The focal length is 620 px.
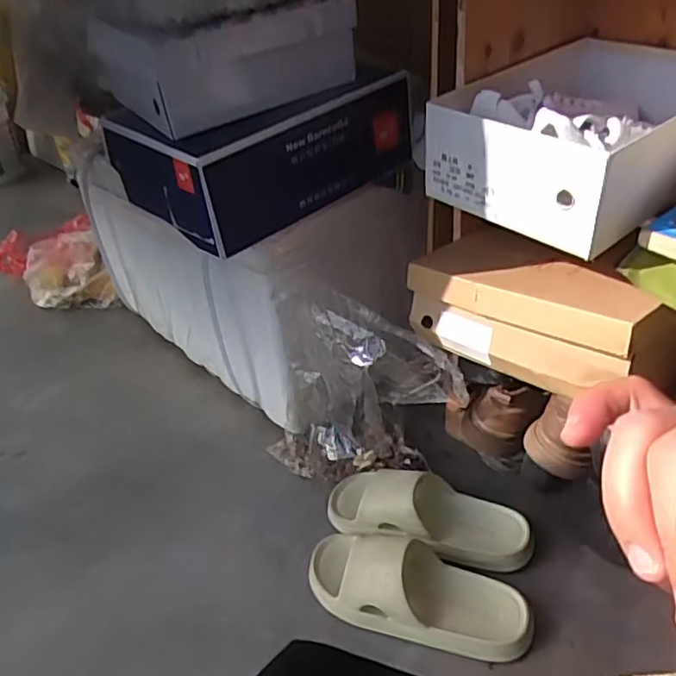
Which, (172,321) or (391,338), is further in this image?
(172,321)

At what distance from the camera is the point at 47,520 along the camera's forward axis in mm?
847

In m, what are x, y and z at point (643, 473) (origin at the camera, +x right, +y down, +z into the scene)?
(0.095, 0.042, 0.193)

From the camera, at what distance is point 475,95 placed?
2.043ft

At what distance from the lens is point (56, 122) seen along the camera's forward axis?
0.893 meters

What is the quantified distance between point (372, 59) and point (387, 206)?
0.208 metres

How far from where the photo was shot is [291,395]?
0.851m

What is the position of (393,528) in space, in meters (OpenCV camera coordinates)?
(0.068, 0.234, 0.764)

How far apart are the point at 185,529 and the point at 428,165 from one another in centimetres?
54.5

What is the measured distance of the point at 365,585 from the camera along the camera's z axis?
2.259ft

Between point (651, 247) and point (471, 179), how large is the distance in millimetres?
177

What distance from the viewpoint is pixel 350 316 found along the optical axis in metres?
0.726

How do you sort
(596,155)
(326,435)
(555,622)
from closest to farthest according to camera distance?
(596,155) → (555,622) → (326,435)

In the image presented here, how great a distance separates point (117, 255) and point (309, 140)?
521 mm

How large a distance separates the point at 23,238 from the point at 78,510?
2.369ft

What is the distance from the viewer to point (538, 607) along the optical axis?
71.5 cm

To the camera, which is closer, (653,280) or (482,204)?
(653,280)

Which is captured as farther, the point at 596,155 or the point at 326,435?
the point at 326,435

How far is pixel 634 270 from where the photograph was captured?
1.853ft

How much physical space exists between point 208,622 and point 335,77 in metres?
0.645

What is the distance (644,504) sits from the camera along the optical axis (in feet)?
0.625

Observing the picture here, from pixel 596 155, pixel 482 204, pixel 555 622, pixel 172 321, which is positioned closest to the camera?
pixel 596 155

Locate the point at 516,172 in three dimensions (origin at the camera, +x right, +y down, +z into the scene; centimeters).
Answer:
(16.3, -15.0, 56.5)
